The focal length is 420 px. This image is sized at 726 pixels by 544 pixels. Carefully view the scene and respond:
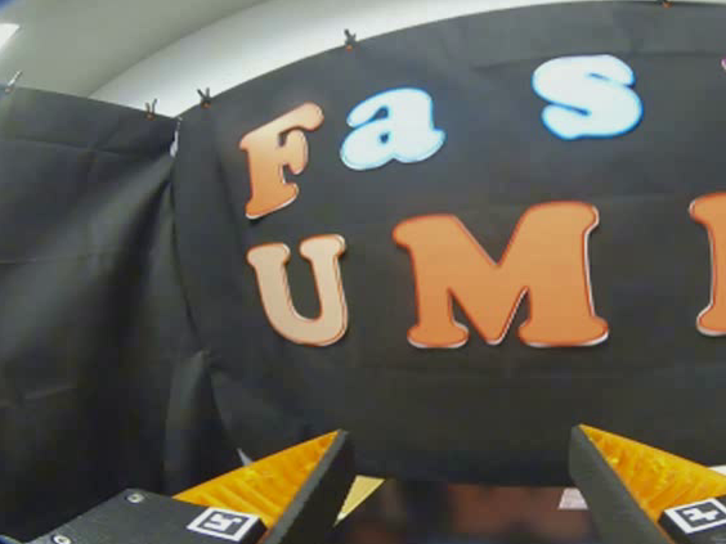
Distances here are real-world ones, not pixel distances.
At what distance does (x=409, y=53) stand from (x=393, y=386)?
2.716 feet

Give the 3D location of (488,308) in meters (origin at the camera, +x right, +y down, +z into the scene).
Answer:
(0.224, 0.074, 0.731)

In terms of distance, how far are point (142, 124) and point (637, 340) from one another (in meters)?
1.452

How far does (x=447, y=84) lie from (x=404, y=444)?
865mm

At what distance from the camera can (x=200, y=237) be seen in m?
1.165

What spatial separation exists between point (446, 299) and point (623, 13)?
2.601 feet

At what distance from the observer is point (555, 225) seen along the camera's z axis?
0.666m

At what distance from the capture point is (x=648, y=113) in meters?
0.581

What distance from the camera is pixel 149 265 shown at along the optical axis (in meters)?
1.158

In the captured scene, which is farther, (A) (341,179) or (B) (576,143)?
(A) (341,179)

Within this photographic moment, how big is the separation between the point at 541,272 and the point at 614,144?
300 millimetres

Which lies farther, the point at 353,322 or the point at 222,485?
the point at 353,322

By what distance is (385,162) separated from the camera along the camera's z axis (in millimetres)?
846

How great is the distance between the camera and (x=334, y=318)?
91.4 cm

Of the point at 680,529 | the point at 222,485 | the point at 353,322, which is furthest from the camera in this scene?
the point at 353,322

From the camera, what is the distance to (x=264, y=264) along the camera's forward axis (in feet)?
3.328

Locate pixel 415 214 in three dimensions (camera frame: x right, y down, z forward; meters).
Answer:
(0.098, -0.130, 0.809)

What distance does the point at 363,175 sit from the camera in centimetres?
87.1

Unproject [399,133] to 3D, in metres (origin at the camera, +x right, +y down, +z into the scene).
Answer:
(0.064, -0.330, 0.831)

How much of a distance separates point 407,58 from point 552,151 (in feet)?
1.364

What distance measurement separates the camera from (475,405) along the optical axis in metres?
0.741

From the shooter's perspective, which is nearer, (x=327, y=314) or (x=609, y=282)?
(x=609, y=282)

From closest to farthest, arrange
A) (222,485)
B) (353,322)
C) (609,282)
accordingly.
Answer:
(222,485) → (609,282) → (353,322)
